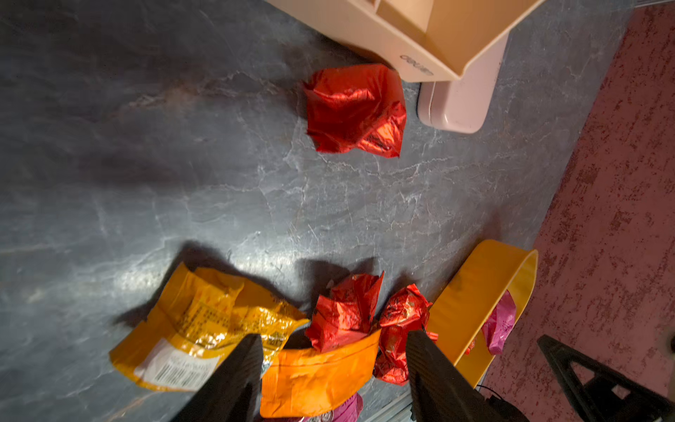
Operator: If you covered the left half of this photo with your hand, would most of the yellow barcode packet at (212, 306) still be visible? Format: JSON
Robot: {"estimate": "no"}
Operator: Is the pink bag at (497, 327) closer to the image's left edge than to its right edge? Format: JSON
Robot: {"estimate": "no"}
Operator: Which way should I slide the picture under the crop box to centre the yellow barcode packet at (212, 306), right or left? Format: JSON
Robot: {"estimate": "right"}
